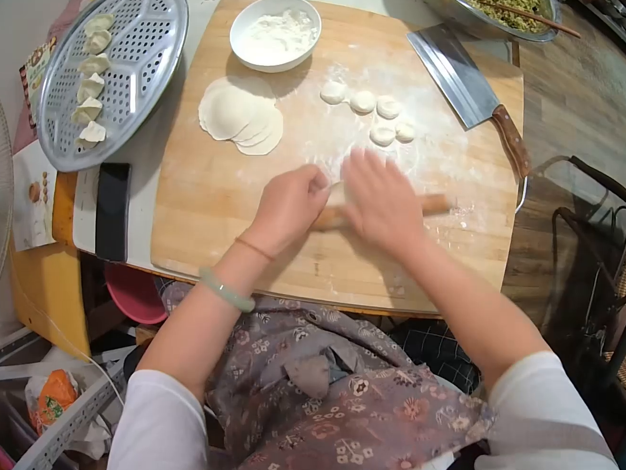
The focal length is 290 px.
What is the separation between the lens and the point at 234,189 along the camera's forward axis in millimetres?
409

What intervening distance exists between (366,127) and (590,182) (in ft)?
4.778

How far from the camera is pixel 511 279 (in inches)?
39.64

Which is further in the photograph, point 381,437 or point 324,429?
point 324,429

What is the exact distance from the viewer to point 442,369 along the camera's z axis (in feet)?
1.346

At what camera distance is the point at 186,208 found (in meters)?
0.410

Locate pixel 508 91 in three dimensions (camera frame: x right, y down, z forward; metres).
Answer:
(0.349, -0.267, 0.404)

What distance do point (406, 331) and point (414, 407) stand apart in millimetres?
256

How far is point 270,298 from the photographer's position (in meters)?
0.436

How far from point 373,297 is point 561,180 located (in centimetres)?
119.1

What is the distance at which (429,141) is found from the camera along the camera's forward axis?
15.98 inches

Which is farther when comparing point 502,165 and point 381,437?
point 502,165

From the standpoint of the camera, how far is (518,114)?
403 millimetres

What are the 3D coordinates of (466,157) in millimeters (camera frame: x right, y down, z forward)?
(240, -124, 408)

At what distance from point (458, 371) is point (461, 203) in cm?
28.2

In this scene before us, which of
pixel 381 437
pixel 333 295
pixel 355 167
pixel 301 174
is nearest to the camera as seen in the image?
pixel 381 437

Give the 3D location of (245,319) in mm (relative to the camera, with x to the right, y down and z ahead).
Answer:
(-111, 133, 446)

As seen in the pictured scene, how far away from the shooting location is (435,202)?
38.9 cm

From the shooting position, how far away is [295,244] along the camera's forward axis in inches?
16.33

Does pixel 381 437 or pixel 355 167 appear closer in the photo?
pixel 381 437

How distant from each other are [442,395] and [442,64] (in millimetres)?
476

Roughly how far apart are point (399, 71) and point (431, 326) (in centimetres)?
42.2

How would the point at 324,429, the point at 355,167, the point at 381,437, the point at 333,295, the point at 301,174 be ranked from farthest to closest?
the point at 333,295, the point at 355,167, the point at 301,174, the point at 324,429, the point at 381,437
